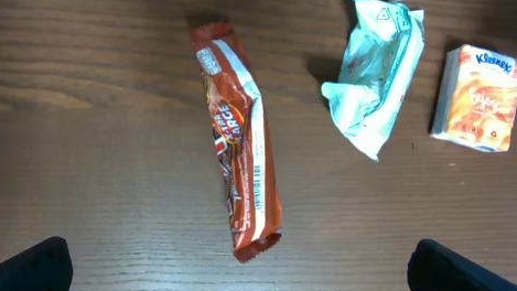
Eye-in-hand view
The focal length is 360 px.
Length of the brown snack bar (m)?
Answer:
About 0.167 meters.
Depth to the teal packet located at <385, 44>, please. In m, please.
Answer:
It's about 0.256 meters away.
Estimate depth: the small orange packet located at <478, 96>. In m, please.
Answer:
0.272 meters, roughly.
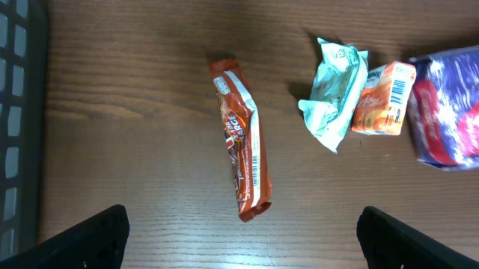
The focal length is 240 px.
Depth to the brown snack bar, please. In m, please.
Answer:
It's about 0.258 meters away.
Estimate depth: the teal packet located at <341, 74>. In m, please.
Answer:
0.258 meters, roughly.
